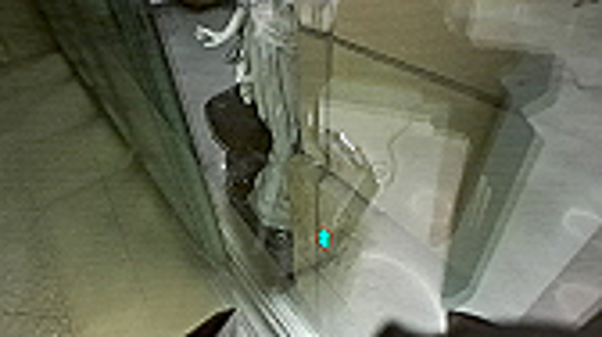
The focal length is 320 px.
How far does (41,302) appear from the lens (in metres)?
1.21

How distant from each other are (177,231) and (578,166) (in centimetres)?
142.8

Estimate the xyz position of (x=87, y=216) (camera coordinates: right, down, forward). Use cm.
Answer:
(-97.4, 22.3, 148.3)

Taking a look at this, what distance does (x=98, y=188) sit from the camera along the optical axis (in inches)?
63.37

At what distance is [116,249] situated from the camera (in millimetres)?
1344

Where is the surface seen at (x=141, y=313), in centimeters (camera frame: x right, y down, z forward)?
(-56.1, 51.5, 114.5)

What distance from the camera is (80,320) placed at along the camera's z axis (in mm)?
1146

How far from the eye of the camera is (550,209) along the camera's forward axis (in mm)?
190

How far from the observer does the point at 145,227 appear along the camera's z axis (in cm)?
141.0

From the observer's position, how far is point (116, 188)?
1602mm

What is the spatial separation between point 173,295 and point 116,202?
0.61 meters

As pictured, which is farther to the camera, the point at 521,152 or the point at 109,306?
the point at 109,306

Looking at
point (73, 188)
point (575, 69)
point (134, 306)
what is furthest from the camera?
point (73, 188)

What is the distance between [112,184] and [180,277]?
0.70 metres

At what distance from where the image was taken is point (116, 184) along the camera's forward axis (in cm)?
161.8

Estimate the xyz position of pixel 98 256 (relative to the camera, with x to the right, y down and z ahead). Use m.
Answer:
(-0.827, 0.361, 1.326)

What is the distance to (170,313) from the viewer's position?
1.15m

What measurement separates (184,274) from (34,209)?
88.6 cm

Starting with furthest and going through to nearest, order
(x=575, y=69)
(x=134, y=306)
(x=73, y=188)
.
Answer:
(x=73, y=188) > (x=134, y=306) > (x=575, y=69)

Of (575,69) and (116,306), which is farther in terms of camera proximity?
(116,306)

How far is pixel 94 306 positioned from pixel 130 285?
131mm

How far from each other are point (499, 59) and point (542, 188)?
7.9cm
